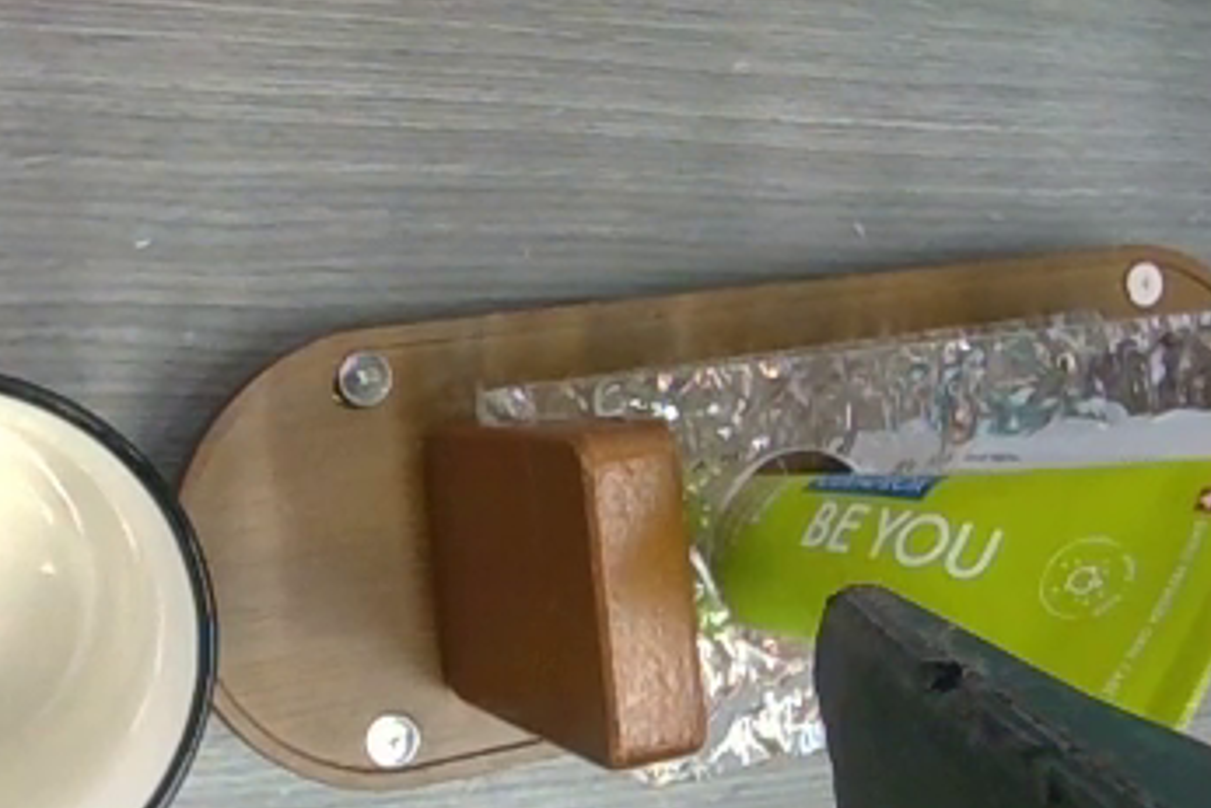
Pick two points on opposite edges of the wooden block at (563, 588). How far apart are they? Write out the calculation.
Physical span ≈ 6.0 cm
Opposite edges: (546, 424), (581, 757)
Span in the image = sqrt((581 - 546)^2 + (757 - 424)^2) = 335 px
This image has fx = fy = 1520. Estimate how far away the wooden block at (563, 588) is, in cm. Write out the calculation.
Distance from the camera = focal length * physical span / span in the image = 1520 * 6.0 / 335 = 27.2 cm
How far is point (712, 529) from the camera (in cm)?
27.8
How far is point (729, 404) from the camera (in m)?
0.280
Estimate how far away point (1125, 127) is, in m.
0.427
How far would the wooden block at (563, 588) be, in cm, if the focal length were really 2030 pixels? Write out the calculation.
Distance from the camera = focal length * physical span / span in the image = 2030 * 6.0 / 335 = 36.4 cm
